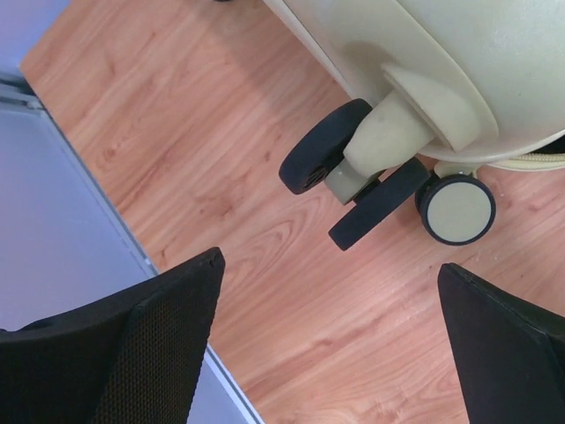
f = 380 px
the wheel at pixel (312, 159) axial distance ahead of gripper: 0.04 metres
